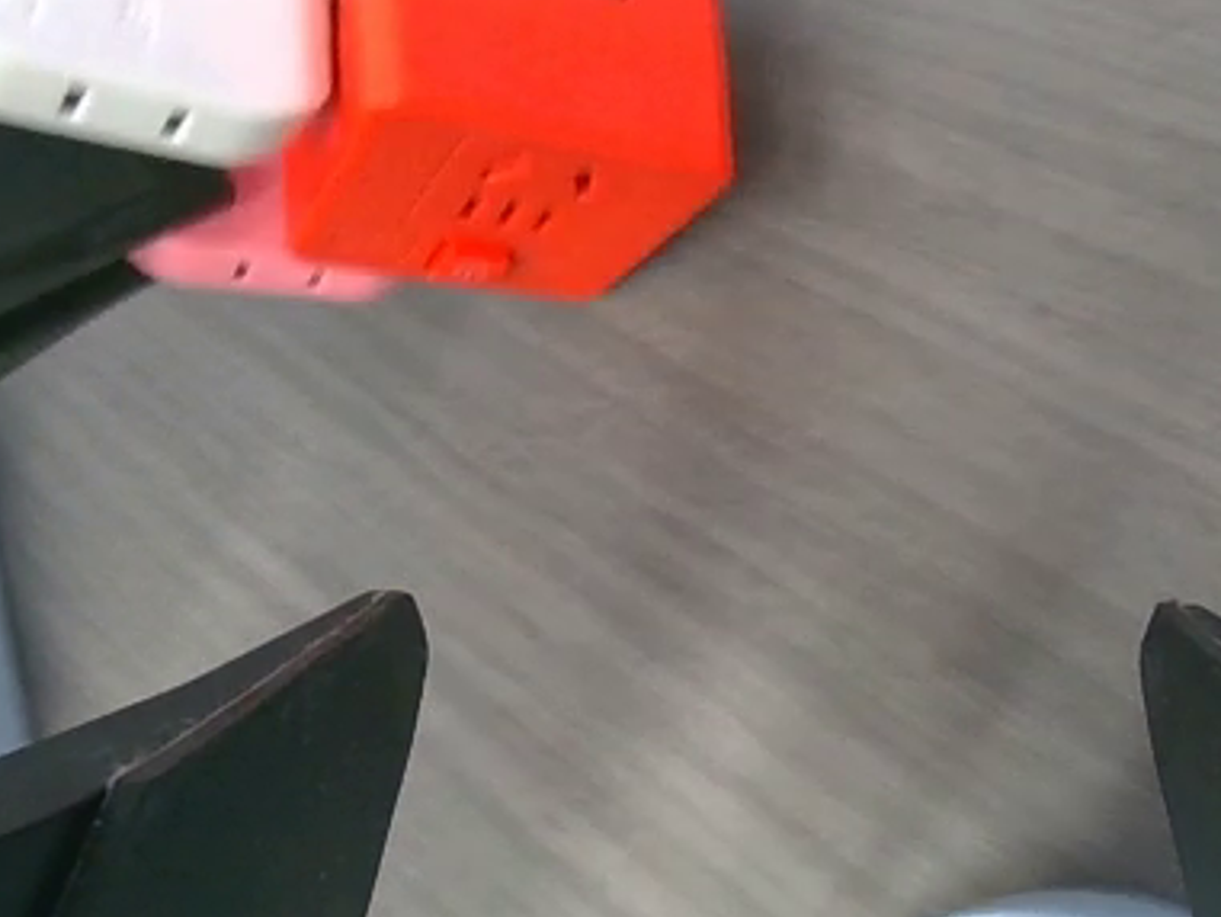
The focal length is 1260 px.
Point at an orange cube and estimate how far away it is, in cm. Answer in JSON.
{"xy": [514, 33], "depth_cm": 18.7}
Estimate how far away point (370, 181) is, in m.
0.19
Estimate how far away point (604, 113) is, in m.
0.19
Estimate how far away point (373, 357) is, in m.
0.27
